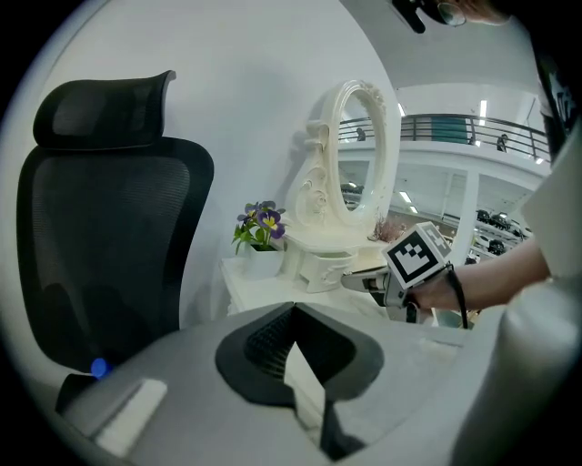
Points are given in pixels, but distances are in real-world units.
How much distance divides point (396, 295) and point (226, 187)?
41.6 cm

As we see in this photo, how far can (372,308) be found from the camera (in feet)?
0.82

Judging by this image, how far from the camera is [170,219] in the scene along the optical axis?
7.08 inches

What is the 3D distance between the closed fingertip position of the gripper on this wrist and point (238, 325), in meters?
0.06

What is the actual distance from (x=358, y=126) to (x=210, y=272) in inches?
34.64

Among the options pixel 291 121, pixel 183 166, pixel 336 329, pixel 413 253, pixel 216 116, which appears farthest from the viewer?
pixel 291 121

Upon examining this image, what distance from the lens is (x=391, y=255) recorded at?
0.17 metres

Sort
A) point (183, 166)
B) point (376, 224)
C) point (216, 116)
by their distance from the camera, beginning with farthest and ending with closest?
point (376, 224) > point (216, 116) > point (183, 166)

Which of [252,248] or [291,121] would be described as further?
[291,121]

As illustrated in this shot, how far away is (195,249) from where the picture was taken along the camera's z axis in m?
0.32

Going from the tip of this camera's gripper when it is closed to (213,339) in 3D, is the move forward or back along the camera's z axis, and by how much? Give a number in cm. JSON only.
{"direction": "back", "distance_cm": 5.8}

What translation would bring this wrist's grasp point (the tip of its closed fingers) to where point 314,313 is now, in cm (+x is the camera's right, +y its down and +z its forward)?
(0.7, 0.1, -2.4)

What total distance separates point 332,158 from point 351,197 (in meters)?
0.33

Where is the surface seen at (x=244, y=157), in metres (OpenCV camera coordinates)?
(-0.126, -0.203, 0.327)

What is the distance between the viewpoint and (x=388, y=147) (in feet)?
2.05

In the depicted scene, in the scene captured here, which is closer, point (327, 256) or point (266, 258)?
point (266, 258)

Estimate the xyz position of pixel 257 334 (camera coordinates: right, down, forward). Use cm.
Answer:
(-1.8, 5.4, 6.3)

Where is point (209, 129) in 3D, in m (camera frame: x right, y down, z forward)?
(-0.200, -0.255, 0.257)

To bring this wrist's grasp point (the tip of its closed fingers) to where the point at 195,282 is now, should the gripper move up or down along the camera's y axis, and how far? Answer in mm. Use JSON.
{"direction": "down", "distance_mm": 86}

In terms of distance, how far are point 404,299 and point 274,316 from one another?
0.619 ft

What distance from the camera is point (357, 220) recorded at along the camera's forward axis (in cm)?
60.5

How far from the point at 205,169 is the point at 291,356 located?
1.002 feet

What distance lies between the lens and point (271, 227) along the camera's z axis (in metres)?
0.24

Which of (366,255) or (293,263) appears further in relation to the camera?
(366,255)

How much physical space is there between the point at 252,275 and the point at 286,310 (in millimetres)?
183

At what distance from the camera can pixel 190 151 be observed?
0.19 meters

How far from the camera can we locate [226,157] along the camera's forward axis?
0.995 feet
